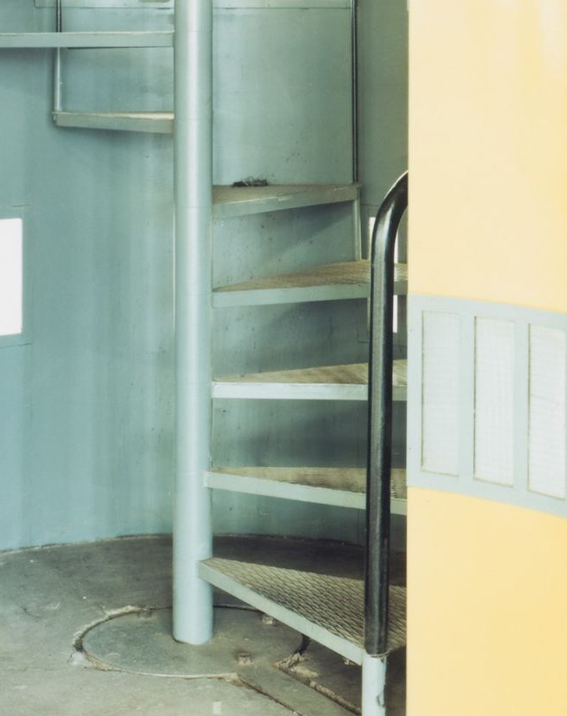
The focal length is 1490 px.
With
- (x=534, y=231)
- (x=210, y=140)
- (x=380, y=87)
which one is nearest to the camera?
(x=534, y=231)

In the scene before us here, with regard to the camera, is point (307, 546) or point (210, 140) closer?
point (210, 140)

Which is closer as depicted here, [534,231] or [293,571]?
[534,231]

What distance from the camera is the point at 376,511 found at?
370 centimetres

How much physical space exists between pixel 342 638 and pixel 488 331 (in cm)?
95

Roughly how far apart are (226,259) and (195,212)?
0.90 meters

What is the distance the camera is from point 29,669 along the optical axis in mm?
4306

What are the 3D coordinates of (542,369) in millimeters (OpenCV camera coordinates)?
(574, 26, 3302)

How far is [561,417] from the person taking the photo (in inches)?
129

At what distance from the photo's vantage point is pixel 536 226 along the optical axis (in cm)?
324

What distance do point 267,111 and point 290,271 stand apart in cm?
56

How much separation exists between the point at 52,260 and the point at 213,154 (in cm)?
68

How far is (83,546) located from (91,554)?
97mm

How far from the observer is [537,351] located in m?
3.30

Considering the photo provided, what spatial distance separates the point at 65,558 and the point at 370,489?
1.85m

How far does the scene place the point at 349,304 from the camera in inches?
204

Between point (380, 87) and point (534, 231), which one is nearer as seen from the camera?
point (534, 231)

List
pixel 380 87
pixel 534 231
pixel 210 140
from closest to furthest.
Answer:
pixel 534 231 → pixel 210 140 → pixel 380 87

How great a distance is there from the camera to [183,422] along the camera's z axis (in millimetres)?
4399

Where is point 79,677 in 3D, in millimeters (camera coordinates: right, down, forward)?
(-552, 866, 4249)

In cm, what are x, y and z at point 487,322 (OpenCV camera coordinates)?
(46, -8, 337)

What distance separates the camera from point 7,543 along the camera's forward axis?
5313 millimetres

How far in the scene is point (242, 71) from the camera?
16.7 feet
